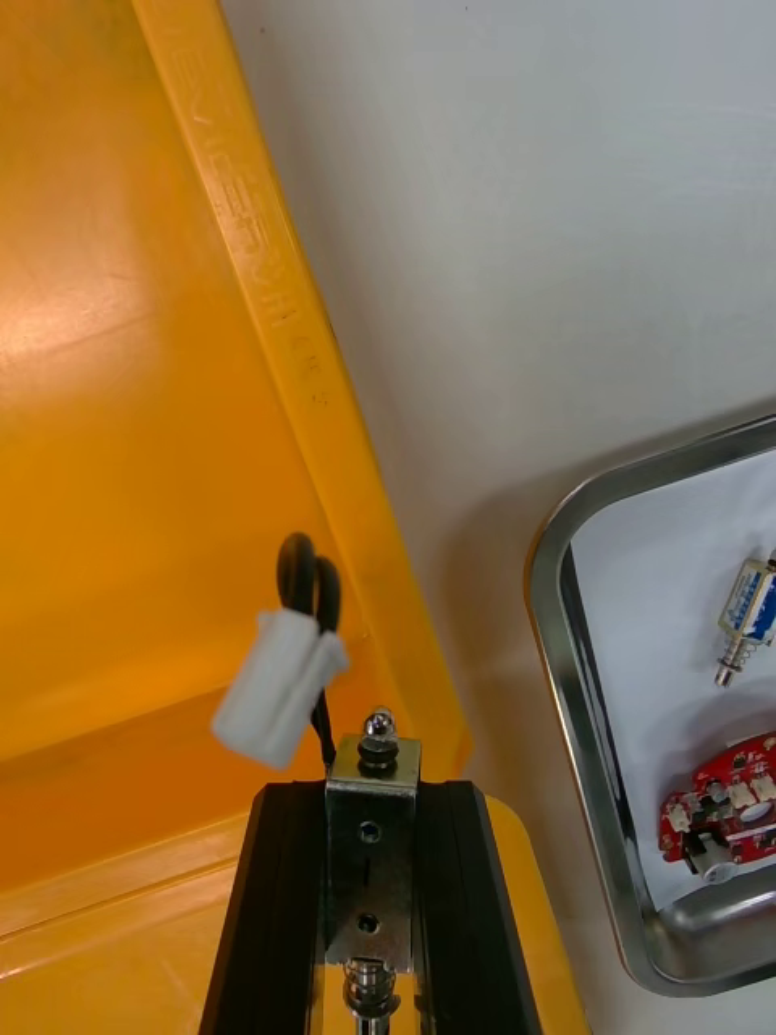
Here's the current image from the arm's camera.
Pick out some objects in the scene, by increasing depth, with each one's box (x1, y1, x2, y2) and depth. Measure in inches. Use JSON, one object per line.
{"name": "yellow plastic bin", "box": [0, 0, 467, 1035], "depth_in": 8.4}
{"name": "red circuit board", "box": [658, 733, 776, 864], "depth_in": 10.5}
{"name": "metal tray", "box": [529, 416, 776, 996], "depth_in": 11.4}

